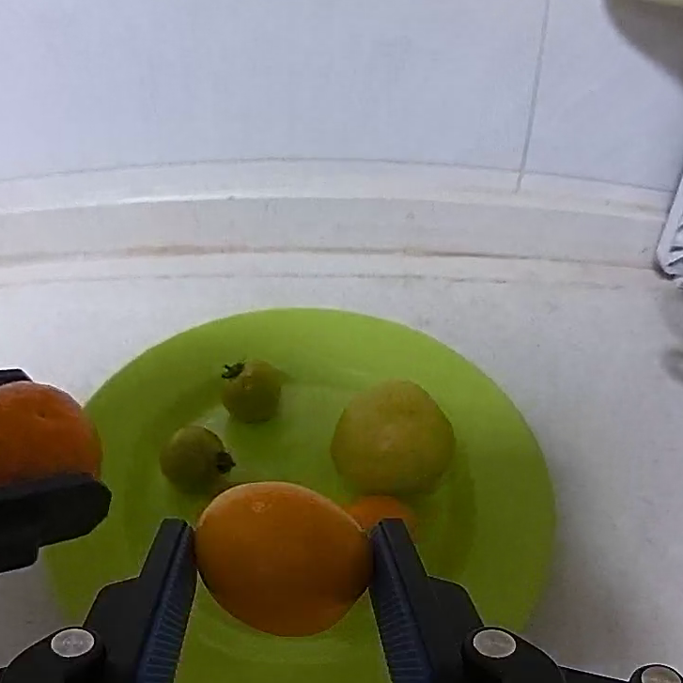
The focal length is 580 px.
* **nearest pick (the green plate, the orange @ (281, 555)):** the orange
* **the orange @ (281, 555) width:** 35 mm
